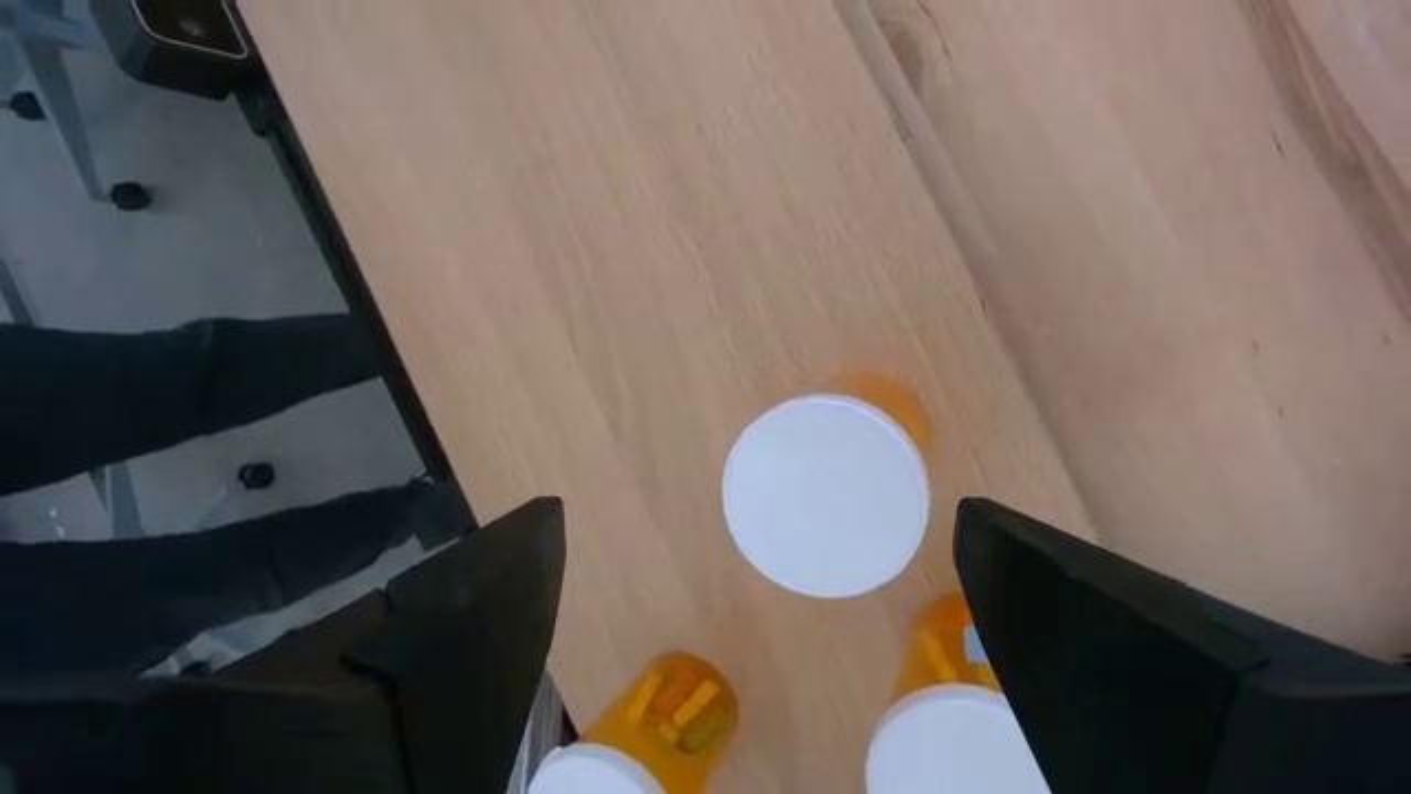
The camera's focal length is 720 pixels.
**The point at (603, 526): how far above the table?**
Its height is 0.000 m.

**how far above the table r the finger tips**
I'd estimate 0.115 m.

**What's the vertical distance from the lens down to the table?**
The camera is at 0.216 m.

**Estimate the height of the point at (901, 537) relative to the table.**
Its height is 0.067 m.

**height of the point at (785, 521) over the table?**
Its height is 0.069 m.

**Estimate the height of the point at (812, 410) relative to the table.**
Its height is 0.066 m.

